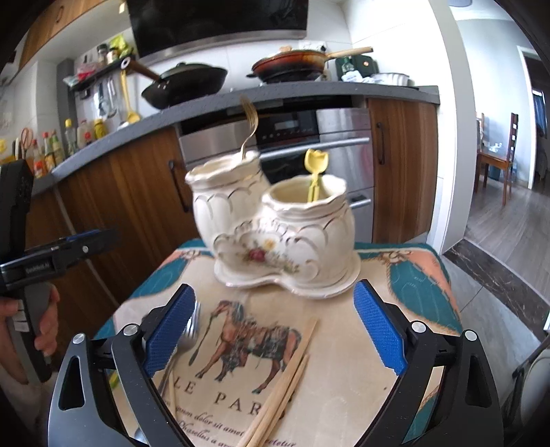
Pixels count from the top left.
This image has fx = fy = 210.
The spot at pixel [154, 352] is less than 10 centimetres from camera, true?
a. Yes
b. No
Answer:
a
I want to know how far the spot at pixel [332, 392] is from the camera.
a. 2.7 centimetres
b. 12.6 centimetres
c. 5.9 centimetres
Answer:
b
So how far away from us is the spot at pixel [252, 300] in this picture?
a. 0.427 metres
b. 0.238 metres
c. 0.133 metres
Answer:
b
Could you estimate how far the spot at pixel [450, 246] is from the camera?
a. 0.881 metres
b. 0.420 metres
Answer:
a
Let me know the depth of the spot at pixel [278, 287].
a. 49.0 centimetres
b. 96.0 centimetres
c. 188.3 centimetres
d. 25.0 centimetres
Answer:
d
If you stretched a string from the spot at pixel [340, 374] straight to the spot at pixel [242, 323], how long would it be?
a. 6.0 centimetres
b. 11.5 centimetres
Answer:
b
